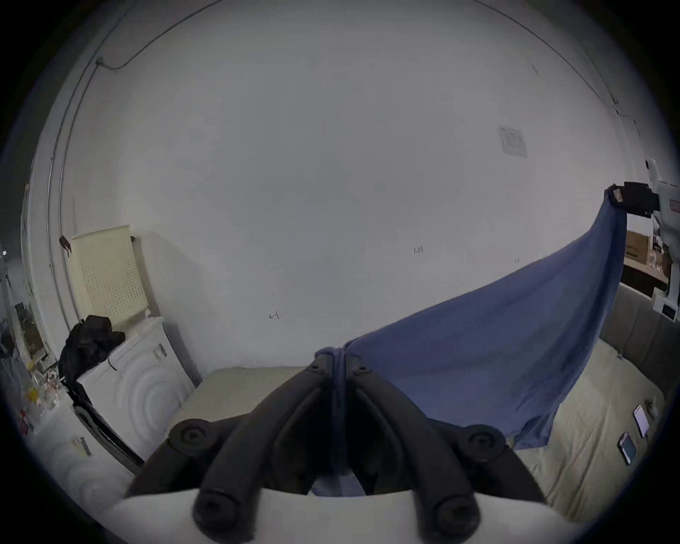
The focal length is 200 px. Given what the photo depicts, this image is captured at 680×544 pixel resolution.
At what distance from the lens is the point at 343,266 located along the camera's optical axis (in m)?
0.783

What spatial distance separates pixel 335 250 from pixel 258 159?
18.99 inches

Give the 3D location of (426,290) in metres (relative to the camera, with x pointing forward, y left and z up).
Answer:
(0.817, -0.375, -0.079)

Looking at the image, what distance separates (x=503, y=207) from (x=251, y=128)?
46.52 inches

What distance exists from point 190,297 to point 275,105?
0.955 meters

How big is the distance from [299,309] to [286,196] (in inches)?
18.16

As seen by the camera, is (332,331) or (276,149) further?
(332,331)

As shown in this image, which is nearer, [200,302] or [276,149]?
[276,149]

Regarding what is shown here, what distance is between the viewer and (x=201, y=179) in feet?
2.212

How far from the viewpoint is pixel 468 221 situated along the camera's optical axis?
74.6 cm

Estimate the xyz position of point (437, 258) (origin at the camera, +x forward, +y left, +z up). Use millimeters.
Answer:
(783, -408, 61)

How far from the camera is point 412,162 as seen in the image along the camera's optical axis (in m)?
0.684

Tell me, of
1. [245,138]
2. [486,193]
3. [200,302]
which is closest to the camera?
[245,138]

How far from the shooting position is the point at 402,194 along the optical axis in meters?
0.718

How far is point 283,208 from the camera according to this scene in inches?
28.42

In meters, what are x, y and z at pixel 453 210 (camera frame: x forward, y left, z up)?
(0.733, -0.477, 0.263)

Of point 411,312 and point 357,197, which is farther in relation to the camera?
point 411,312

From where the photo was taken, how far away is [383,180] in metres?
0.703

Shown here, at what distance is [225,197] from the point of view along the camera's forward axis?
2.301 feet

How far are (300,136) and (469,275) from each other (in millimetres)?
935

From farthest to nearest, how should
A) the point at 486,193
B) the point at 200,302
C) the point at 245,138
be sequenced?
the point at 200,302
the point at 486,193
the point at 245,138

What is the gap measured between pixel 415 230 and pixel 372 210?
7.50 inches

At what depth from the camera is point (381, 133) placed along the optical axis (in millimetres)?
653
